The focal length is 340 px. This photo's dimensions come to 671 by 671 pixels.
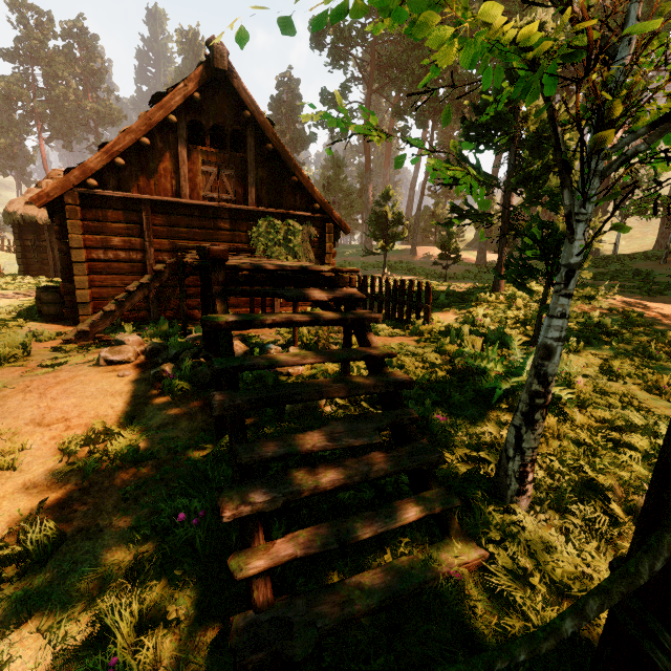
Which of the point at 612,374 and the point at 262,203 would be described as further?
the point at 262,203

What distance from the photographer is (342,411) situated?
3.95m

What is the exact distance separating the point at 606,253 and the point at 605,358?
35.8 meters

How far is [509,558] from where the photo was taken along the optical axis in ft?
7.72

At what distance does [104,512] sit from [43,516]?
19.3 inches

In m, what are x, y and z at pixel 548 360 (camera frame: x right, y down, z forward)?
(1.56, 0.18, 2.45)

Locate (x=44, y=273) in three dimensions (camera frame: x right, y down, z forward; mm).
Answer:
(-17994, -3858, 20750)

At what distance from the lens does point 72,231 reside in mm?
8969

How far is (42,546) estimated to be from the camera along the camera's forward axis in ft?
7.81

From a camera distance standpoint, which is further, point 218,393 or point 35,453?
point 35,453

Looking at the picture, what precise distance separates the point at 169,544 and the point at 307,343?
3955 mm

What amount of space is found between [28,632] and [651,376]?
867 centimetres

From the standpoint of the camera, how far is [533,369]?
8.36 ft

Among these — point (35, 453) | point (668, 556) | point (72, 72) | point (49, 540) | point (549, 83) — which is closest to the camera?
point (668, 556)

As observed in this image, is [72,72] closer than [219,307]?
No

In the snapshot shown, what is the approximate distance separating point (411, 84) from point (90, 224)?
119 feet

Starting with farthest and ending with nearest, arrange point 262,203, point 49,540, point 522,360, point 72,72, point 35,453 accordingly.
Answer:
point 72,72
point 262,203
point 522,360
point 35,453
point 49,540

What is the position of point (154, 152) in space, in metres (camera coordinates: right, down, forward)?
(-5.33, -5.39, 9.89)

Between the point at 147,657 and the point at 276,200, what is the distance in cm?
1197

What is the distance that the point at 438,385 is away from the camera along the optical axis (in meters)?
4.62

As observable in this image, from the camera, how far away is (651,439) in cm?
357

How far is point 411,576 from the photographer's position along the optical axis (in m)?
2.19

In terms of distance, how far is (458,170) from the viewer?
104 inches
